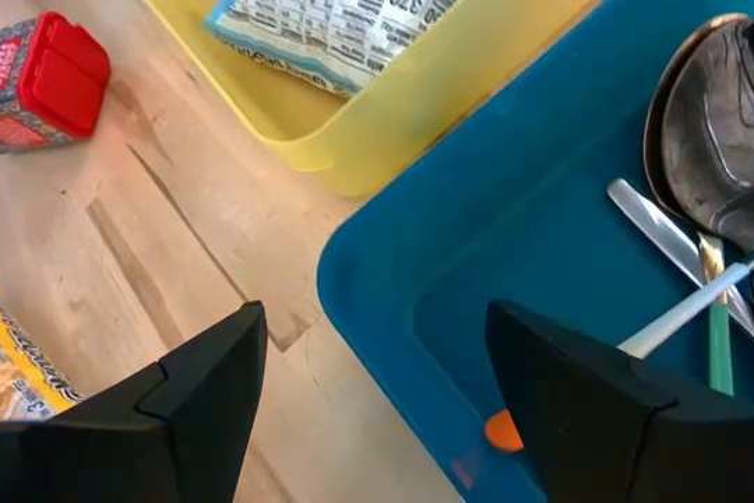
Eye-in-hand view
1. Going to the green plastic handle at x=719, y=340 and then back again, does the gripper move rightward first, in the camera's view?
yes
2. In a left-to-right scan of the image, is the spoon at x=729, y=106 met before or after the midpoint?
after
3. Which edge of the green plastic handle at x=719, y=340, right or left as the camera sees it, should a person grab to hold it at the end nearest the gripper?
left
